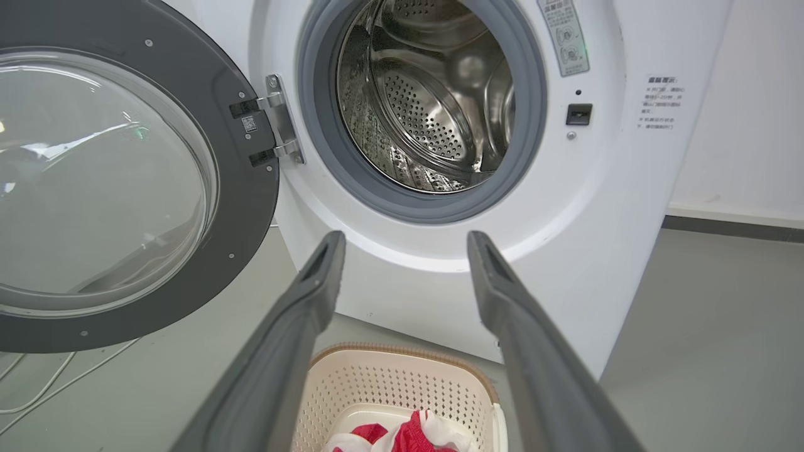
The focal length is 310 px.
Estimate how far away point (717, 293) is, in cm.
67.2
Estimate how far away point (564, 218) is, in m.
0.383
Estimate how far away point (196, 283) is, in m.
0.475
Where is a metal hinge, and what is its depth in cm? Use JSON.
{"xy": [280, 118], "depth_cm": 48.6}
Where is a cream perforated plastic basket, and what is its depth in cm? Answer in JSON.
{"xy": [402, 383], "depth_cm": 53.9}
